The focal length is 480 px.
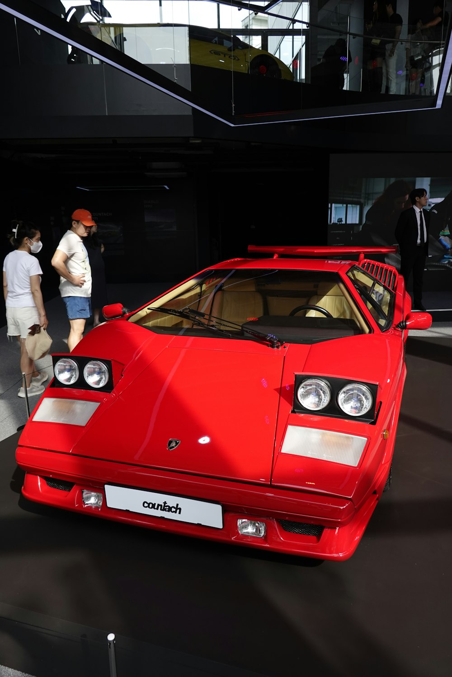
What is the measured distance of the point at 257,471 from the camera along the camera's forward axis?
178 cm

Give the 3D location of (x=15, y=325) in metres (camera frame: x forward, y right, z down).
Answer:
(3.97, -1.75, -0.11)

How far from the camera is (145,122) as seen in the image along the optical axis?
6109 millimetres

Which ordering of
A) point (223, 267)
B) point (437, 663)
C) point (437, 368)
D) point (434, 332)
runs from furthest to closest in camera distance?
point (434, 332) → point (437, 368) → point (223, 267) → point (437, 663)

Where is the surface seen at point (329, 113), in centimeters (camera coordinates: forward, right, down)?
(491, 107, -233)

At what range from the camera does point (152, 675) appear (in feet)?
5.08

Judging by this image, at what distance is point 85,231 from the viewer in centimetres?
434

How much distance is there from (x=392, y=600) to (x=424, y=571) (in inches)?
9.0

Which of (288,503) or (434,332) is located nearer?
(288,503)

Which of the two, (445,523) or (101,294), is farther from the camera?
(101,294)

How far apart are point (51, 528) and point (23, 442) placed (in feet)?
1.42

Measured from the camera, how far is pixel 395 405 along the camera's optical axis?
2.38m

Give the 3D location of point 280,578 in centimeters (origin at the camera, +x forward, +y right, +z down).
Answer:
(189, 22, 95)

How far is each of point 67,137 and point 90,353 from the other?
4.60 m

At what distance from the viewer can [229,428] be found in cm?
196

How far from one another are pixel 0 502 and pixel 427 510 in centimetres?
211

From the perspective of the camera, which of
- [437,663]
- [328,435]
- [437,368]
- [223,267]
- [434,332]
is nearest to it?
[437,663]

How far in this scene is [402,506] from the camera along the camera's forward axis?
2318 mm

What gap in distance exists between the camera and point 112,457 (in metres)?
1.92

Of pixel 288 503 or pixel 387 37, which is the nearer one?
pixel 288 503

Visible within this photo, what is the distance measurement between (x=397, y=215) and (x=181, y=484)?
336 inches

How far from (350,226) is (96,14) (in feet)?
18.4

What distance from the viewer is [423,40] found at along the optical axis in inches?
239
